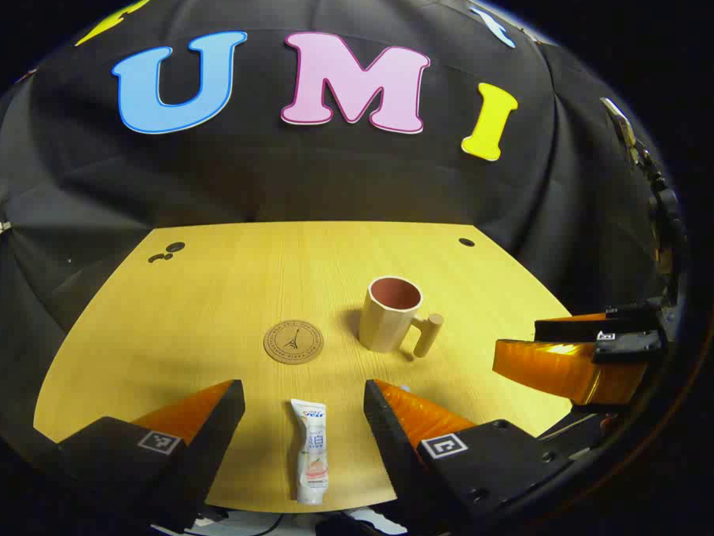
**Tell me the distance from the camera to pixel (344, 366). Use cm.**
The depth is 32.2 cm.

**which is nearer, pixel (460, 380) or pixel (493, 315)**
Pixel (460, 380), it seems.

**What depth would a depth sensor at the camera report for pixel (406, 381) in cm?**
Pixel (406, 381) sits about 31.0 cm away.

**Camera distance of pixel (104, 356) in cm?**
The depth is 21.9 cm.

**If I'm looking through this camera, how far away is pixel (147, 136) in cm?**
It's 36.2 cm away.

